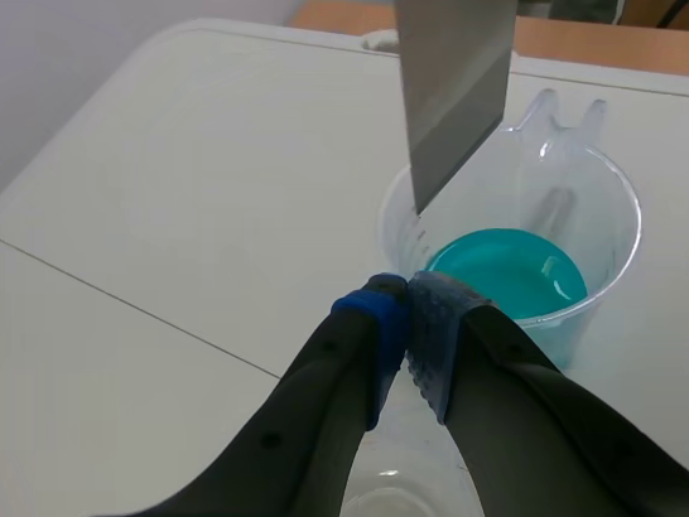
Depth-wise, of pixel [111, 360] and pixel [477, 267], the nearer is pixel [477, 267].
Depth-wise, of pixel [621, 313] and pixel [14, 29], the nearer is pixel [621, 313].
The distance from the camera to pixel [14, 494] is 26.6 cm.
